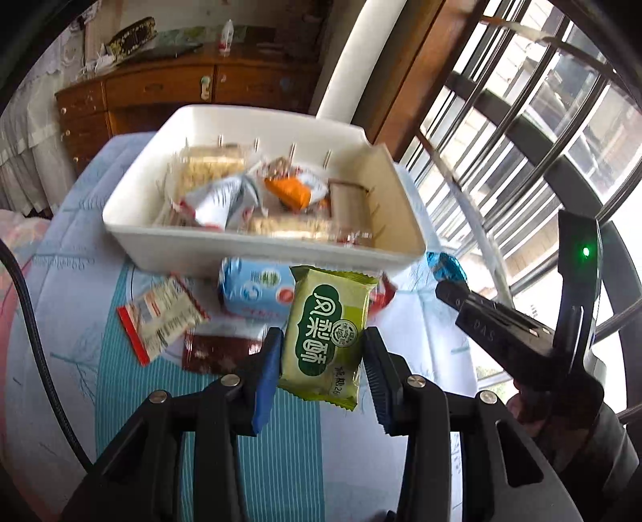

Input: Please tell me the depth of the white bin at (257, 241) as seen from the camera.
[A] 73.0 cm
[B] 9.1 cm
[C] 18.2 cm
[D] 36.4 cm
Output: C
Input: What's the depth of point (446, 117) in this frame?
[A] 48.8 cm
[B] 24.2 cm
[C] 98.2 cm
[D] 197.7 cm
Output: A
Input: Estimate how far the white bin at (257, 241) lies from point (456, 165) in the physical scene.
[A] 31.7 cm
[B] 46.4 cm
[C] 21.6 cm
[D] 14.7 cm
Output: B
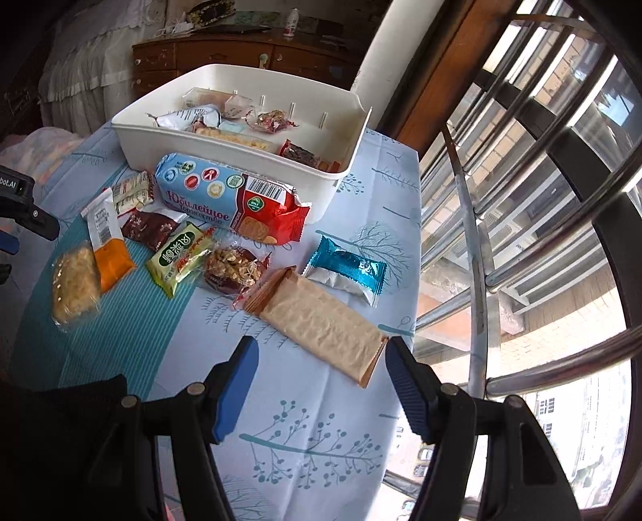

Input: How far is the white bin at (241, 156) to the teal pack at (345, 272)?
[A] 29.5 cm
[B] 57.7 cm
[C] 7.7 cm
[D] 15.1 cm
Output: D
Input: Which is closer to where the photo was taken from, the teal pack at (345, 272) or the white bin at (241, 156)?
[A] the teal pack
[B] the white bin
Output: B
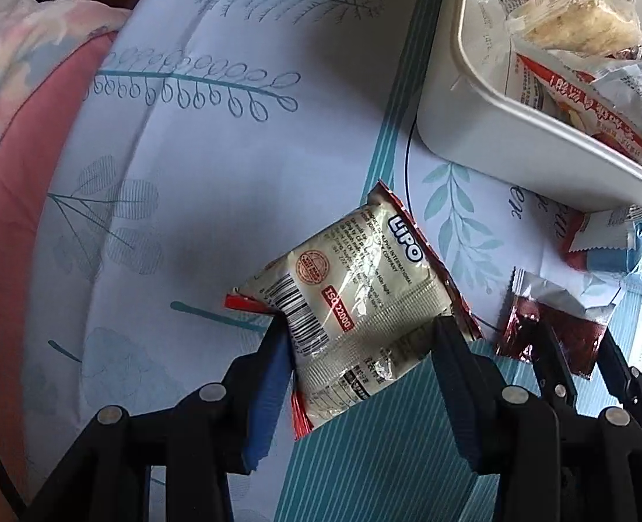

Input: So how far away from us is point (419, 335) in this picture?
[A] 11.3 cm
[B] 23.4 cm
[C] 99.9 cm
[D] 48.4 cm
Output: A
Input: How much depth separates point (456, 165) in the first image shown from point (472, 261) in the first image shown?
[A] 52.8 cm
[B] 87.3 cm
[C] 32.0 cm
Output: B
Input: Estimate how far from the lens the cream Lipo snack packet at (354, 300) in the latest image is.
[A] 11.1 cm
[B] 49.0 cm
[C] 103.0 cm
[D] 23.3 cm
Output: A
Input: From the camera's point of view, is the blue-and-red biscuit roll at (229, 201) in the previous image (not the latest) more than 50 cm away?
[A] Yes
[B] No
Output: B
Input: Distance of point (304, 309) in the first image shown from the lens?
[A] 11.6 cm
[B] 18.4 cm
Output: A
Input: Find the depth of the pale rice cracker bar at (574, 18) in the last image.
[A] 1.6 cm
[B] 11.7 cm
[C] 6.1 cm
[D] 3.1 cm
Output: B
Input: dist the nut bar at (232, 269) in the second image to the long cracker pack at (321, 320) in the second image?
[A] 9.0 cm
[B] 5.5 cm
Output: A
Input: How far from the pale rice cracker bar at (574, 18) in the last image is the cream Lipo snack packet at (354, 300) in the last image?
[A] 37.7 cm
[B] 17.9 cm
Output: B
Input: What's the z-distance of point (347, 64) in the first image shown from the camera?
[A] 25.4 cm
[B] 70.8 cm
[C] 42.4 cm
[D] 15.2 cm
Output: C
